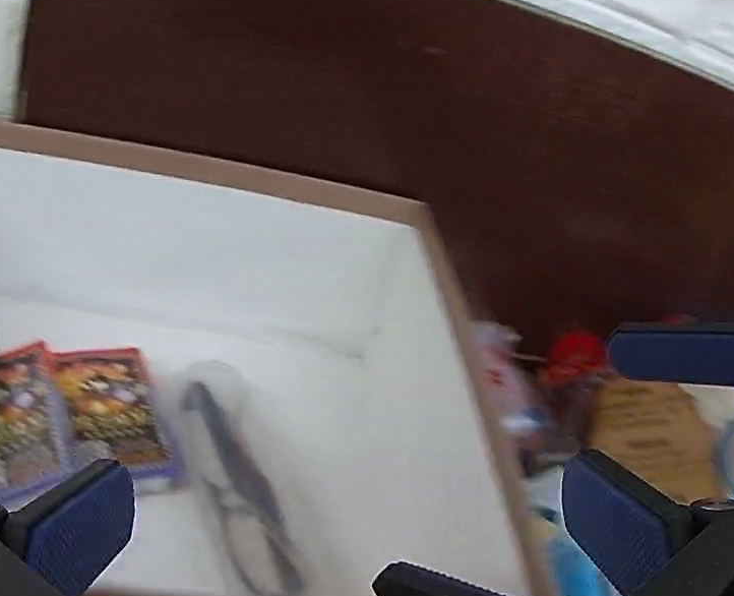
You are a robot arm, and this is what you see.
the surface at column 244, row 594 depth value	329 mm
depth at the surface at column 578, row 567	356 mm
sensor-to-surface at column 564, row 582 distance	350 mm
